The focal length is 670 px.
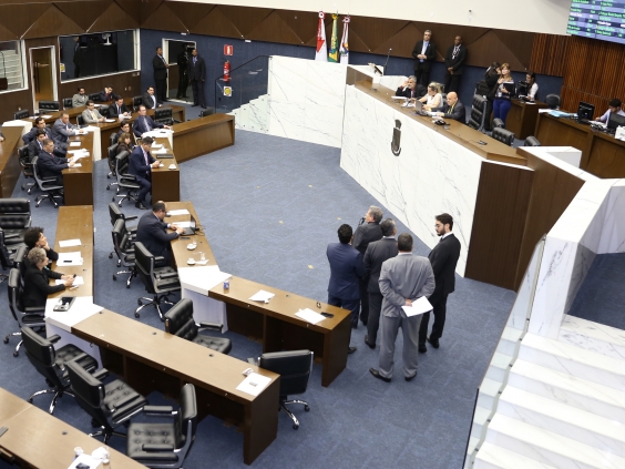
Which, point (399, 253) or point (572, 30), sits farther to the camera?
point (572, 30)

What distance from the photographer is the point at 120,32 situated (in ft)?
68.1

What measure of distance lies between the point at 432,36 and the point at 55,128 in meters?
9.72

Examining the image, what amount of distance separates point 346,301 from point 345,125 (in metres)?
7.77

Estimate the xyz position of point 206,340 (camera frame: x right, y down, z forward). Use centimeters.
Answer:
(-112, 113, 704)

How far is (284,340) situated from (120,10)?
51.8ft

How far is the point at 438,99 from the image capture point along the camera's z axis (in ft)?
40.5

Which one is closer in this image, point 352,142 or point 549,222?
point 549,222

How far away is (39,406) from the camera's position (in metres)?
6.51

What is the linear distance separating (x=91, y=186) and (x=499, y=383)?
8270mm

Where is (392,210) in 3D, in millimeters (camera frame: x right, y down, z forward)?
(1457, -444, 12220)

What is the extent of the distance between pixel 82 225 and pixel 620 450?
717 cm

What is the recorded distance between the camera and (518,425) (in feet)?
19.2

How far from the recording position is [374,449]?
6.18m

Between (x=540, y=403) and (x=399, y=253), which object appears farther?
(x=399, y=253)

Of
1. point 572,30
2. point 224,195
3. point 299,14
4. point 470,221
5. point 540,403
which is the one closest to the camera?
point 540,403

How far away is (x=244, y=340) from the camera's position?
7.91 metres

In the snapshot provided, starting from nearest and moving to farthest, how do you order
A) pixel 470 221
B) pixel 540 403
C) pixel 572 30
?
pixel 540 403 < pixel 470 221 < pixel 572 30

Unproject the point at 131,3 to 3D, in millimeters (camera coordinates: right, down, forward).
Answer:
(-5620, -7147, 20470)

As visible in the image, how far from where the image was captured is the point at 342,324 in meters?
7.11

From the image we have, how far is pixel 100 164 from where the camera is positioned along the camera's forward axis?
1461 cm

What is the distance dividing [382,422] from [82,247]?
14.8ft

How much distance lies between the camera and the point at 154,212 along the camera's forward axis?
8.84 m
